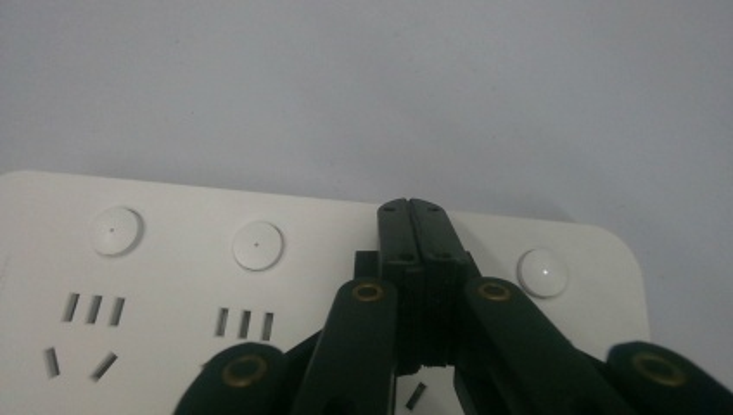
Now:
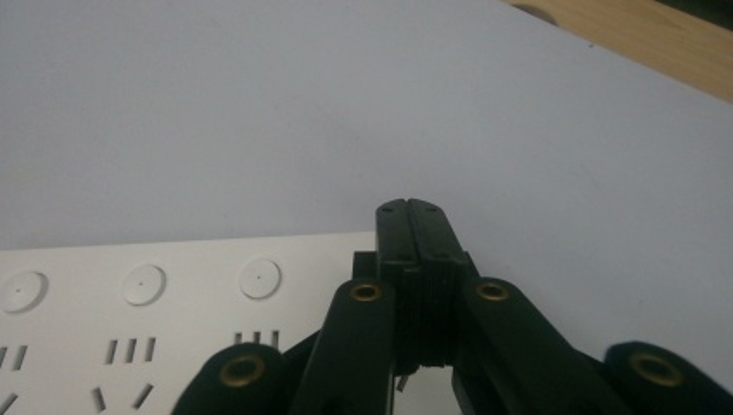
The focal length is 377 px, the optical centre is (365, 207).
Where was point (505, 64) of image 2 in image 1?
[685, 23]
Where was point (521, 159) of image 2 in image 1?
[689, 151]
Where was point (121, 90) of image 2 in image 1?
out of view
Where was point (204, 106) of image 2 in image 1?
[310, 22]
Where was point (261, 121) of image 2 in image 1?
[379, 53]
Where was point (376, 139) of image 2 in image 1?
[516, 97]
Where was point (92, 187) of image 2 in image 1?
[175, 105]
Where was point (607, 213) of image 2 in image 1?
out of view
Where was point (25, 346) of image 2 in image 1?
[121, 298]
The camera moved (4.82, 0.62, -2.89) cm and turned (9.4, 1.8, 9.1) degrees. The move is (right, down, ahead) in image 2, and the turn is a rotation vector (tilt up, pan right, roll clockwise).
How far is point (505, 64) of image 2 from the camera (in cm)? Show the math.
In image 1: (685, 23)
Lens distortion: small
With the camera's turn undone = (685, 23) rotated by (-9.4, -1.8, -9.1) degrees = (619, 56)
Shift in x = 619 - 505 = 114 px
Pixels from centre = 619 - 365 = 254 px
Depth = (focal length * move right - pixels from centre * move ahead) / shift = (377 * 4.82 - 254 * (-2.89)) / 114 = (1817.14 - (-734.06)) / 114 = 2551.2 / 114 = 22.4 cm
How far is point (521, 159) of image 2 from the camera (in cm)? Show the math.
In image 1: (689, 151)
Lens distortion: small
With the camera's turn undone = (689, 151) rotated by (-9.4, -1.8, -9.1) degrees = (655, 166)
Shift in x = 655 - 521 = 134 px
Pixels from centre = 655 - 365 = 290 px
Depth = (focal length * move right - pixels from centre * move ahead) / shift = (377 * 4.82 - 290 * (-2.89)) / 134 = (1817.14 - (-838.1)) / 134 = 2655.24 / 134 = 19.8 cm
